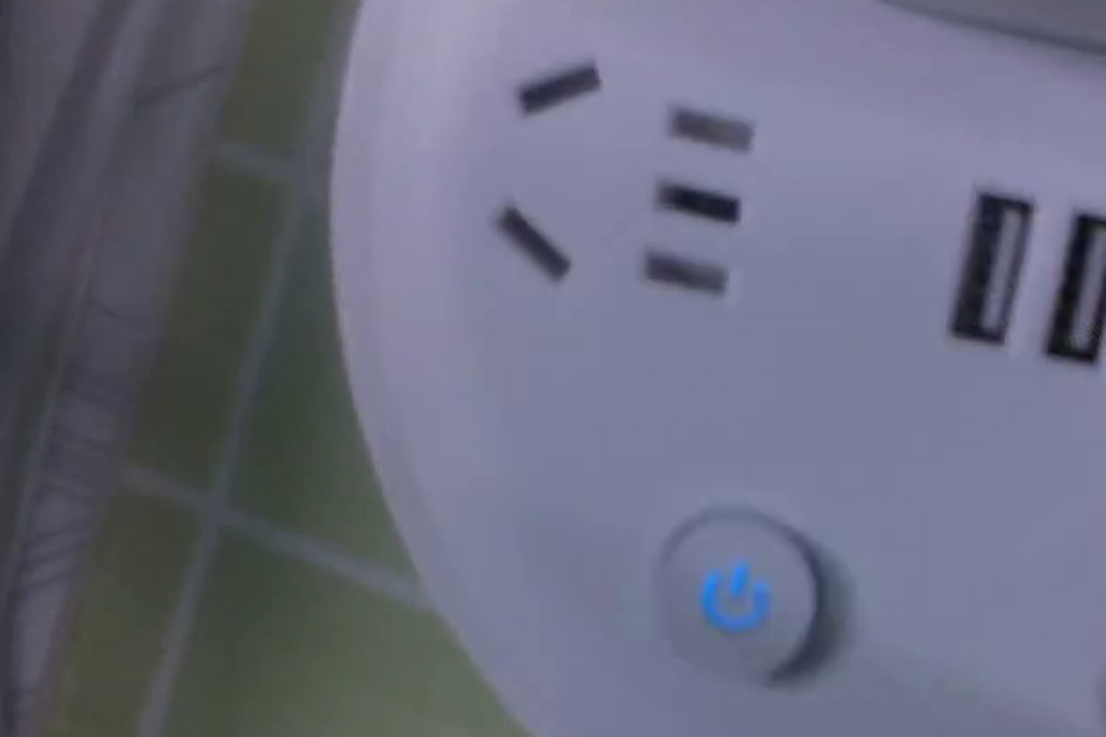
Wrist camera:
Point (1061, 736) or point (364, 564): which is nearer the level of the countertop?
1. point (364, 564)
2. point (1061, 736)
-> 1.
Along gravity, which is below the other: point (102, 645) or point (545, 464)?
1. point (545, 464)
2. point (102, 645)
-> 2.
